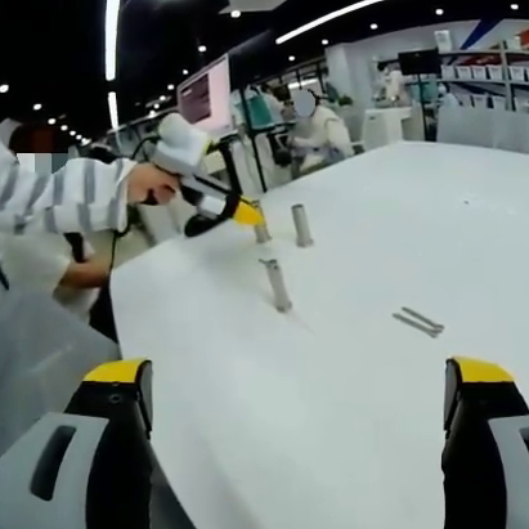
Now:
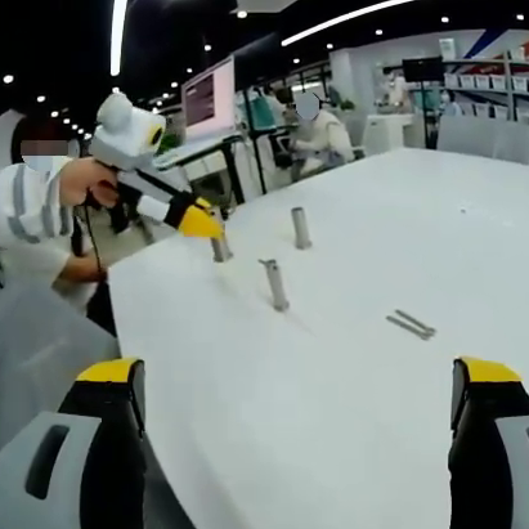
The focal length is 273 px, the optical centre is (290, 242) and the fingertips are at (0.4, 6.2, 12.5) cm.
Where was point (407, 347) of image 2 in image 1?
[412, 345]
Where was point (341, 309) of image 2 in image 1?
[345, 307]
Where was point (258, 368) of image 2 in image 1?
[261, 371]
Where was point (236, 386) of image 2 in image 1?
[239, 390]
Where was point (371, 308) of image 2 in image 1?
[374, 305]
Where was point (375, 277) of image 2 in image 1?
[378, 273]
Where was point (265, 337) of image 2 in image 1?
[267, 338]
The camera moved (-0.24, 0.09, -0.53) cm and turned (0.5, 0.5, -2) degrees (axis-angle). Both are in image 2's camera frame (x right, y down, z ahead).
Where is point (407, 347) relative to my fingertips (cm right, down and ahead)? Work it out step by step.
Match in image 1: (412, 345)
Lens distortion: too large to triangulate
Estimated depth ~ 22.8 cm
Right of the camera ~ 11.0 cm
Down from the camera ~ 10.0 cm
From the fingertips = (right, down, depth) - fingertips = (11.0, 10.0, 22.8) - (0.4, 6.2, 12.5) = (10.6, 3.8, 10.3) cm
Between the fingers? no
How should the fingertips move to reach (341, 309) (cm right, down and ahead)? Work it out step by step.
Match in image 1: (345, 307)
Lens distortion: small
Corrected for the turn = (345, 307) rotated by (-0.5, -0.5, 2) degrees = (340, 311)
Shift in y = 311 - 309 = 2 px, too small to triangulate
Estimated depth ~ 29.6 cm
Right of the camera ~ 5.7 cm
Down from the camera ~ 7.6 cm
From the fingertips = (right, down, depth) - fingertips = (5.7, 7.6, 29.6) - (0.4, 6.2, 12.5) = (5.3, 1.4, 17.1) cm
Between the fingers? no
